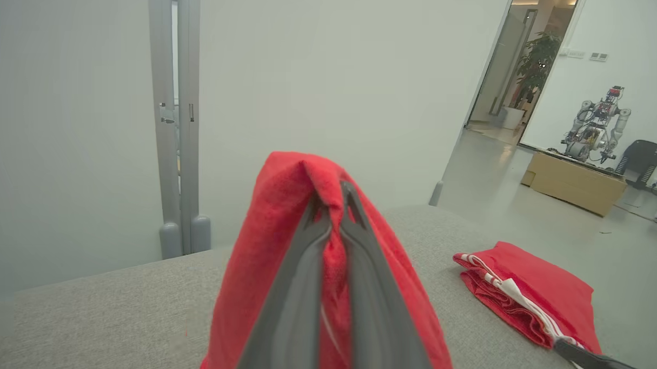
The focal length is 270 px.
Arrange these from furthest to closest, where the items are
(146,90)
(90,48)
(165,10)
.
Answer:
(146,90), (165,10), (90,48)

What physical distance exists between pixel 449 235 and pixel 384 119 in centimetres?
41.1

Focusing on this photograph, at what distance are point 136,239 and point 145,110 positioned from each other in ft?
0.931

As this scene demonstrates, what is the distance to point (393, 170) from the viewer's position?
0.944 m

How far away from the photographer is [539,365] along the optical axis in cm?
29.7

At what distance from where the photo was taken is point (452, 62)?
0.864 meters

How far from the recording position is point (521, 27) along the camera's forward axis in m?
3.742

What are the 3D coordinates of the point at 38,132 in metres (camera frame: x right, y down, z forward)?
(-0.470, -0.084, 0.397)

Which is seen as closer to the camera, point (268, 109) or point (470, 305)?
point (470, 305)

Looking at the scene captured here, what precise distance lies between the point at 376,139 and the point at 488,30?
571 mm

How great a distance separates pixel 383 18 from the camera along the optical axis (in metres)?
0.654

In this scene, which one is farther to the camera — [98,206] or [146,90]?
[98,206]

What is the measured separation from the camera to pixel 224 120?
0.557 metres

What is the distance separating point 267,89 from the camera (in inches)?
22.72

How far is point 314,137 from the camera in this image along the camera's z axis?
701mm

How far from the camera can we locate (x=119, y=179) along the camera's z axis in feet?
1.624

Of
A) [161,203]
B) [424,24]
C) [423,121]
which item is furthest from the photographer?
[423,121]

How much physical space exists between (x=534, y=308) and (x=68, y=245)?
2.537ft

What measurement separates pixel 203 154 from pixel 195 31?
0.788ft

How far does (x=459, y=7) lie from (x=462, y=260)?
2.554 ft

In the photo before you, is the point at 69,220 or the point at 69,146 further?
the point at 69,220

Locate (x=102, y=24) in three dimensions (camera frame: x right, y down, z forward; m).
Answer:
(-0.353, -0.251, 0.383)

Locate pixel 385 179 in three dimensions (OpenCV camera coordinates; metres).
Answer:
(0.201, -0.018, 0.945)
